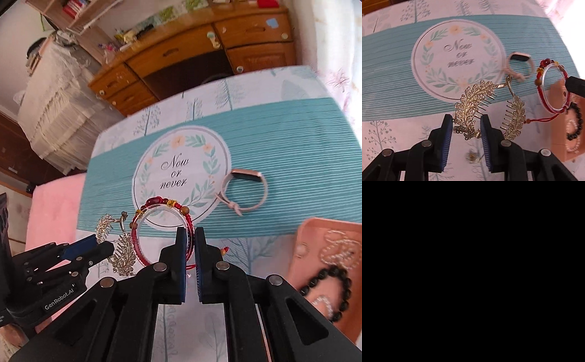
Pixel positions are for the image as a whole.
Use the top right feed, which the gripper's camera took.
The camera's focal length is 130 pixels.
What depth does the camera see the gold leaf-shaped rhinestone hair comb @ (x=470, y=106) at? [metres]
0.125
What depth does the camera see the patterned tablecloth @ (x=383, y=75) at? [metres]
0.238
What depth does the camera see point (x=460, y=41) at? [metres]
0.282
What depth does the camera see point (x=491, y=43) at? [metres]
0.291
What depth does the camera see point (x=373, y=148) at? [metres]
0.195
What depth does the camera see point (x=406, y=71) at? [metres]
0.247
